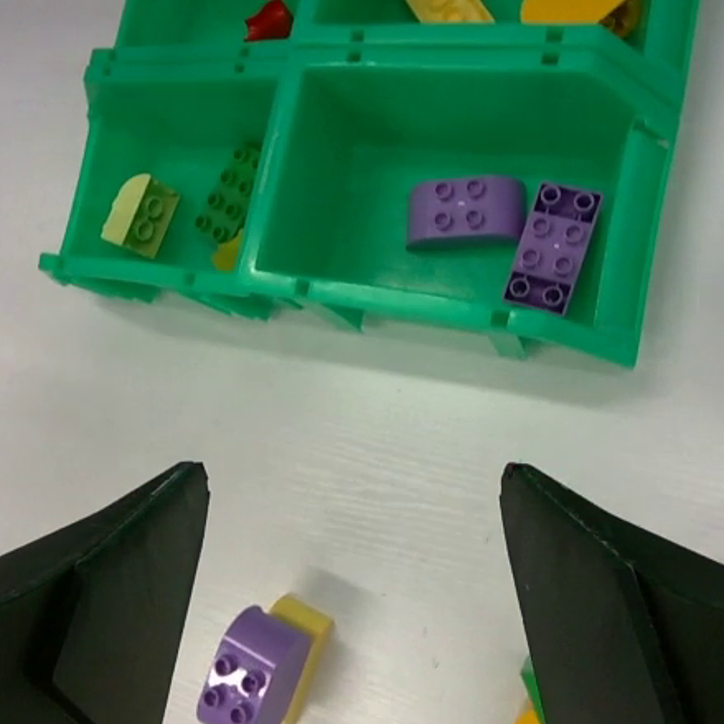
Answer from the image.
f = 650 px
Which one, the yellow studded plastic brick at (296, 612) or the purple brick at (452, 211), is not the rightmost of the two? the yellow studded plastic brick
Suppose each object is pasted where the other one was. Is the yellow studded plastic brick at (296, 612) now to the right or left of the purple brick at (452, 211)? right
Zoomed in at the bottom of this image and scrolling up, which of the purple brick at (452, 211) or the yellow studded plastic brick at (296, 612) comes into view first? the yellow studded plastic brick
